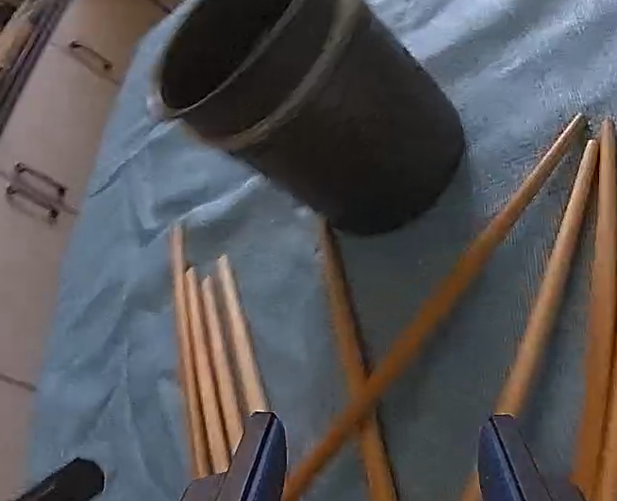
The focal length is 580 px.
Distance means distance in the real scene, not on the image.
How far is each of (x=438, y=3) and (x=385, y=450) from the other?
217 mm

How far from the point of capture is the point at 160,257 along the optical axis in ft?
1.16

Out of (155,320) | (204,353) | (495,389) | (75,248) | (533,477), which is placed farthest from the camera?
(75,248)

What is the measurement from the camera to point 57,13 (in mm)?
1279

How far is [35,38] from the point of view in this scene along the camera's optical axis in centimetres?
121.9

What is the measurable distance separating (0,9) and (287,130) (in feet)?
6.13

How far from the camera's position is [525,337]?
164 mm

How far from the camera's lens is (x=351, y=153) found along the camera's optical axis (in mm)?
192

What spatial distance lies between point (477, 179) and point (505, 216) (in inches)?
1.03

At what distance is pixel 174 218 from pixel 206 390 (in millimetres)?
138

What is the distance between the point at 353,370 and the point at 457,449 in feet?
0.17

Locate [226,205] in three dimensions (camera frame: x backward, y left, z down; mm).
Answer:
(-323, 46, -25)

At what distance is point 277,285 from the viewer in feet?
0.87

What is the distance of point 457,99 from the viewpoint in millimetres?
236

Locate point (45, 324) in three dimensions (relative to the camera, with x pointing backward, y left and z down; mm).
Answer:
(-1046, 517, 136)

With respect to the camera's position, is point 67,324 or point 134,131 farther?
point 134,131

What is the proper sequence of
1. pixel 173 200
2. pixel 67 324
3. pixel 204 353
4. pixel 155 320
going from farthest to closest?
pixel 67 324 > pixel 173 200 > pixel 155 320 > pixel 204 353

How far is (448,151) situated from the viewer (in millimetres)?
211

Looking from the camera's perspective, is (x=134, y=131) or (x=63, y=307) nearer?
(x=63, y=307)

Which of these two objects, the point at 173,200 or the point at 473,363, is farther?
the point at 173,200

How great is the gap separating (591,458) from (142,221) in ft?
1.09

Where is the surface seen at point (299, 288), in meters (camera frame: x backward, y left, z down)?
(-0.254, 0.004, 0.016)

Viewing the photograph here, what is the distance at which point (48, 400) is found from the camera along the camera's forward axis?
0.40 metres
